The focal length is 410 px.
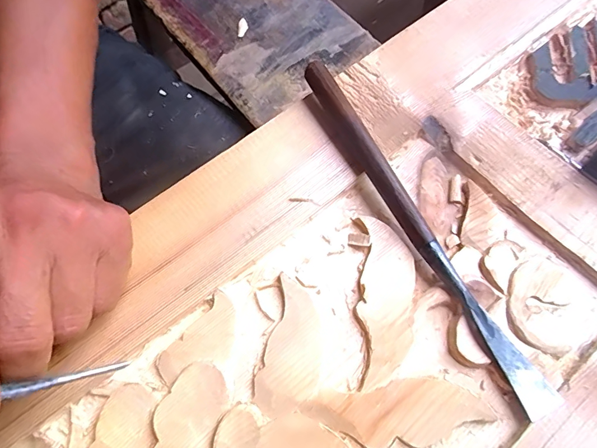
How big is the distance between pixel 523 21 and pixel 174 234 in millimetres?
326

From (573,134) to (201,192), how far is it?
26.9 centimetres

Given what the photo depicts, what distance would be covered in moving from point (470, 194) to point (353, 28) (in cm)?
21.7

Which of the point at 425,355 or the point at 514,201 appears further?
the point at 514,201

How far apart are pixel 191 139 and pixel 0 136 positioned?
0.141 m

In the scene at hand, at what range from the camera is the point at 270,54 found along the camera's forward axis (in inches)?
15.20

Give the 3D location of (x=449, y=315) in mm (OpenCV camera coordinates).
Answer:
(91, 55, 248)

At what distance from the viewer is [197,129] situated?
0.357 m

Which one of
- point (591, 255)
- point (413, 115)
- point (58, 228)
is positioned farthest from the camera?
point (413, 115)

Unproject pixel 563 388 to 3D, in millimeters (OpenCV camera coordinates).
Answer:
(145, 90, 224)

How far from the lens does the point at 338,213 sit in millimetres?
277

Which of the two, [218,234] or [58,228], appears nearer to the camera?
[58,228]

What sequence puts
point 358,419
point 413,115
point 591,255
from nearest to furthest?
1. point 358,419
2. point 591,255
3. point 413,115

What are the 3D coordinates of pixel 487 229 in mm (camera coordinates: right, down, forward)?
(122, 4, 265)

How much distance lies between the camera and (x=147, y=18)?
0.510 metres

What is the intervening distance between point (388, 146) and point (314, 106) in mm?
62

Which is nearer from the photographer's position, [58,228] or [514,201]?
[58,228]

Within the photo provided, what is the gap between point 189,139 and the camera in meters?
0.354

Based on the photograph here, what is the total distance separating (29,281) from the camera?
176mm

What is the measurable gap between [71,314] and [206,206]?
0.347 feet

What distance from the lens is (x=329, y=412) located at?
223mm

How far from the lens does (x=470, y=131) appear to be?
0.293 metres

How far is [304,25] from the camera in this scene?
403mm
